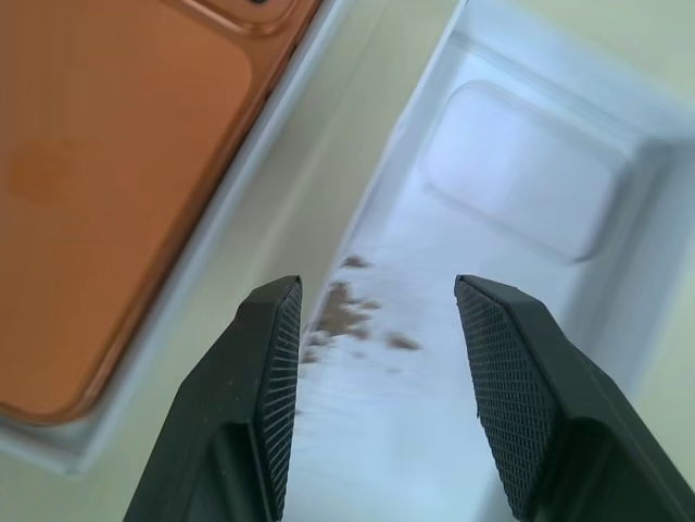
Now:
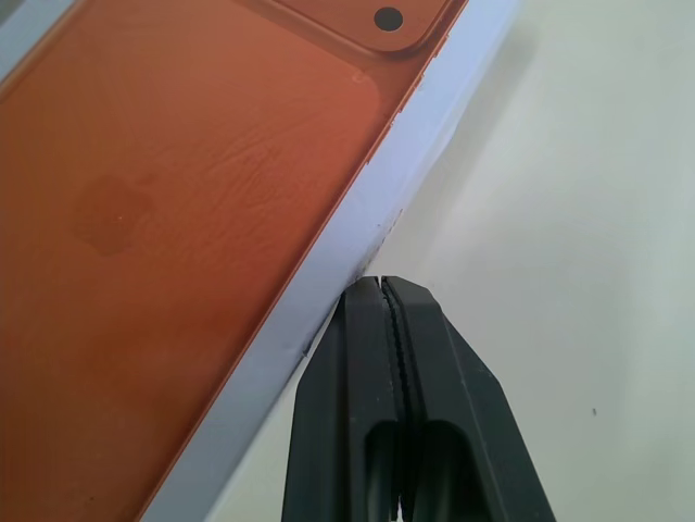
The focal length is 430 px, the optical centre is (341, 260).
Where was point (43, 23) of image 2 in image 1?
out of view
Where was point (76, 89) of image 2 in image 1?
out of view
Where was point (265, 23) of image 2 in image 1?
out of view
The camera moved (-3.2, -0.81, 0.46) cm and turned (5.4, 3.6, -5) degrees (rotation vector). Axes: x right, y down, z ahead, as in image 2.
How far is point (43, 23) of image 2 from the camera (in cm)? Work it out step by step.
Same point in image 1: out of view, so can't triangulate
Depth by eye ≈ 10.7 cm
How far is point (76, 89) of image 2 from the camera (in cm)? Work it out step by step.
Same point in image 1: out of view, so can't triangulate
Depth by eye ≈ 10.4 cm
